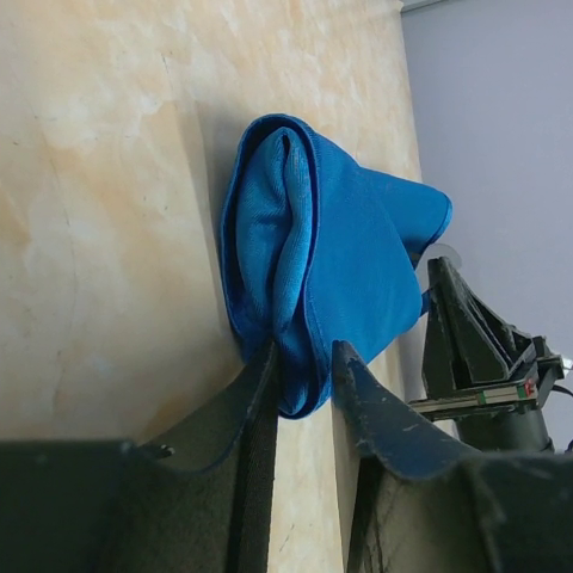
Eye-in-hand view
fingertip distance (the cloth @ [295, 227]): 4 cm
